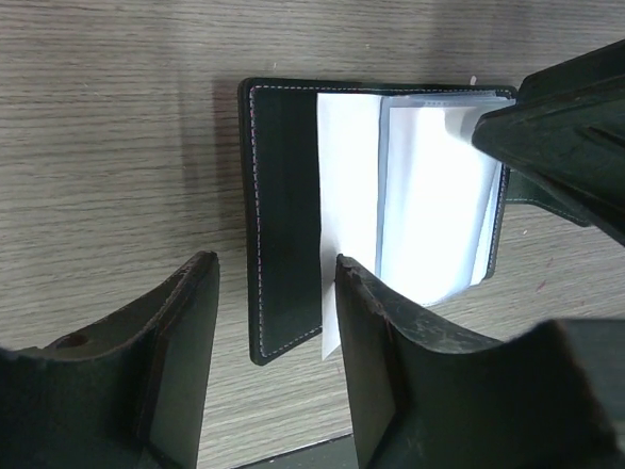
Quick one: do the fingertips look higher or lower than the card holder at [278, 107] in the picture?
lower
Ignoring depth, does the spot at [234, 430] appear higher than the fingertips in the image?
no
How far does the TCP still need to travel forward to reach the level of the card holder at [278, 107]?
34 millimetres
